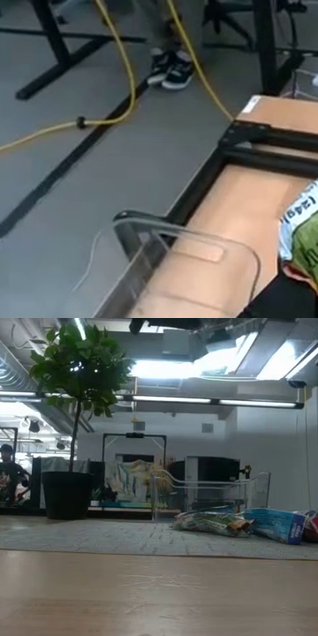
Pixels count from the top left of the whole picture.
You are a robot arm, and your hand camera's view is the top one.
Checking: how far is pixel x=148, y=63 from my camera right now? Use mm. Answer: Depth: 3054 millimetres.
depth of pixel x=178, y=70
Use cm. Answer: Its depth is about 275.2 centimetres.
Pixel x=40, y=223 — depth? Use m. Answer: Somewhere near 2.117 metres.
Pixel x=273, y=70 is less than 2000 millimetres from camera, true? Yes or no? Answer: no
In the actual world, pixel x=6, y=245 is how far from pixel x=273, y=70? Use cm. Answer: Around 146.9 centimetres.
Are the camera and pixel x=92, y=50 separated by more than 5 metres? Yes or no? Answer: no
